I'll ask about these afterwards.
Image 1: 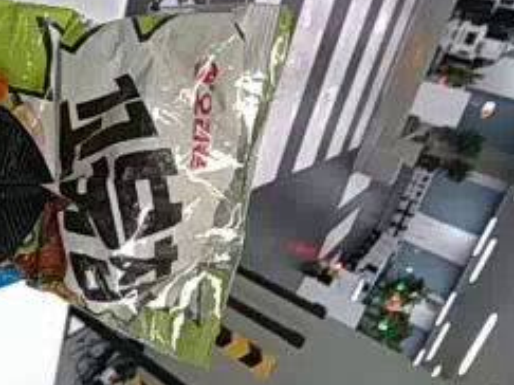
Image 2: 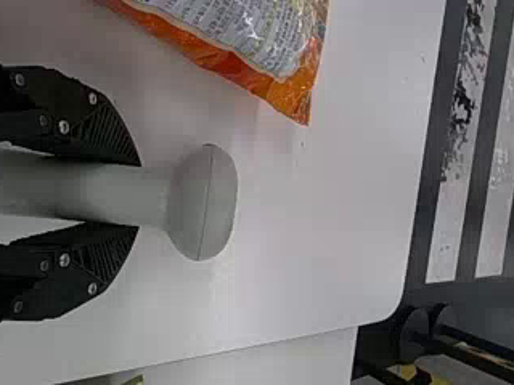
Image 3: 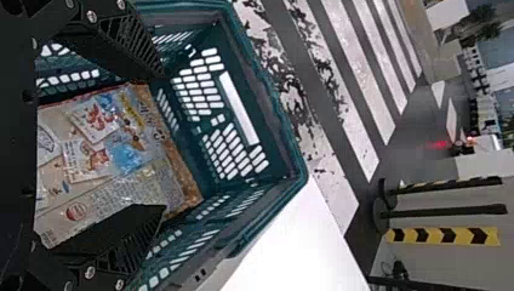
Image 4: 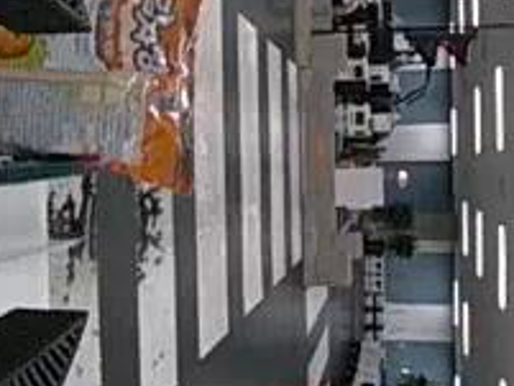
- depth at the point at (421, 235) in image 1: 14.30 m
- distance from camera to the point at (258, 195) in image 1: 3.66 m
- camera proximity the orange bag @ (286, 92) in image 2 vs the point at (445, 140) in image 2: The orange bag @ (286, 92) in image 2
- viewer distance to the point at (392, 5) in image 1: 4.79 m
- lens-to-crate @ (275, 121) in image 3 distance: 0.27 m
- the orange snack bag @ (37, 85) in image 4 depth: 0.38 m
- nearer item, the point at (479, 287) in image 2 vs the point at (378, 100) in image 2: The point at (378, 100) in image 2
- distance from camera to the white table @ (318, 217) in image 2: 0.34 m
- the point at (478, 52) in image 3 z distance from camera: 10.93 m
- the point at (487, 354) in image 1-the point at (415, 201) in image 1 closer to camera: The point at (487, 354) in image 1
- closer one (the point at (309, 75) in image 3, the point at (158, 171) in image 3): The point at (158, 171) in image 3
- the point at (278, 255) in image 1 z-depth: 4.95 m
